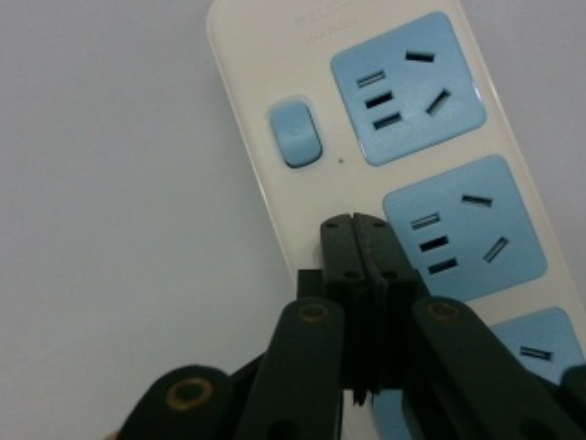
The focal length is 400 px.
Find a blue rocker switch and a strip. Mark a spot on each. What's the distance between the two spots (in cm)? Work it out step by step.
Blue rocker switch: pixel (295, 134), depth ≈ 11.2 cm
Strip: pixel (251, 74), depth ≈ 11.6 cm
Offset across the image ≈ 2.3 cm
Depth offset = 11.6 − 11.2 = 0.4 cm
Straight-line distance = √(offset across the image² + depth offset²) = √(2.3² + 0.4²) = 2.3 cm
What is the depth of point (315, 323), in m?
0.067
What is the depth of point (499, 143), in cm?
10.4
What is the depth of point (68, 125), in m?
0.159
